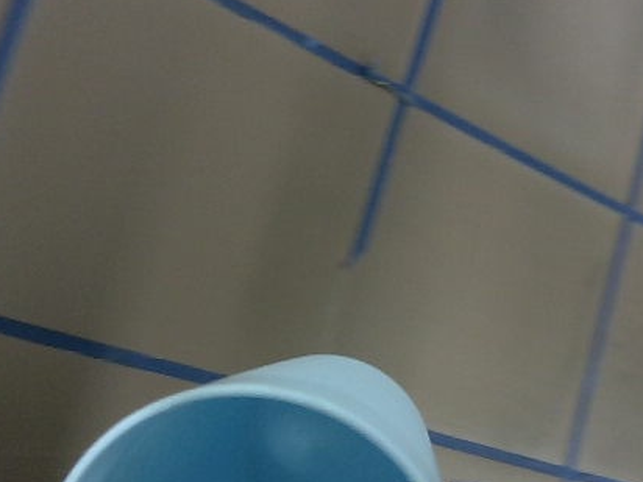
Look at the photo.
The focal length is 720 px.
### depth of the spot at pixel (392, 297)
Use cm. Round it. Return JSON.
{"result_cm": 53}

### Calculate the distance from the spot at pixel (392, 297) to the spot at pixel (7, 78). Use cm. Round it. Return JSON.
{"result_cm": 28}

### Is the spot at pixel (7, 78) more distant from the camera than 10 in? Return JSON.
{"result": true}

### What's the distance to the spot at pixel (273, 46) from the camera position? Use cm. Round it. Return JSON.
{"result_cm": 49}

